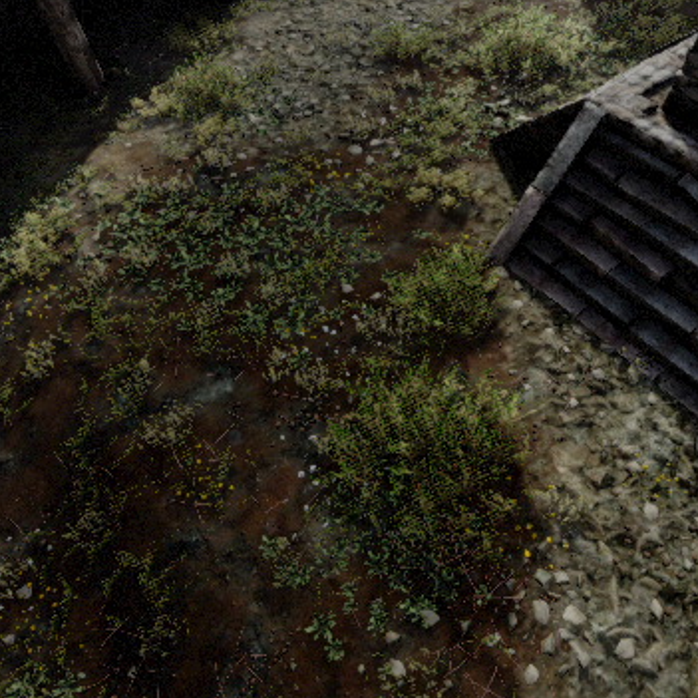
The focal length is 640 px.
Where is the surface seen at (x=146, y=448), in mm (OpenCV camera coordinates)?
(-1986, 917, 7059)

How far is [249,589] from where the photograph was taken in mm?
6243

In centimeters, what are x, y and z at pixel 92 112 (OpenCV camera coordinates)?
(-408, -388, 1041)

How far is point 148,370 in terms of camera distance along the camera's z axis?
7.51 meters

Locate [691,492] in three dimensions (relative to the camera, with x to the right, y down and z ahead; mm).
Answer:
(3279, 1340, 5993)

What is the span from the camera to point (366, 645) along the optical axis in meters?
5.77

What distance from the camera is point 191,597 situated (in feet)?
21.1

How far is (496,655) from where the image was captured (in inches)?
218

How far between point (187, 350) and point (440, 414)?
2995 millimetres

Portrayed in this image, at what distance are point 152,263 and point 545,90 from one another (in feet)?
21.5

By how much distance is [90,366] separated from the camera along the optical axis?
7699mm

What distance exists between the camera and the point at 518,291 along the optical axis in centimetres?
751

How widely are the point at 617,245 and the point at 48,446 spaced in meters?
6.53

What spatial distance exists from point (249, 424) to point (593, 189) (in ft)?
15.3

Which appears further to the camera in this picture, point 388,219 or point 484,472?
point 388,219

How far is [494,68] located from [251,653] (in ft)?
29.6

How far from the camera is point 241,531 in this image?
21.3 feet

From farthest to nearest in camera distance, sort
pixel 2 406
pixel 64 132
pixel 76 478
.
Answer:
pixel 64 132 → pixel 2 406 → pixel 76 478

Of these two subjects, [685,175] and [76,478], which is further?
[76,478]

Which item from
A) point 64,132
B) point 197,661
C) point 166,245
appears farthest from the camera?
point 64,132

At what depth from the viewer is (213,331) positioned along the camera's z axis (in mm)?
7731

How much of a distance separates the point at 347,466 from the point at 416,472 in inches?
28.5

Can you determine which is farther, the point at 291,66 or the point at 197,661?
the point at 291,66
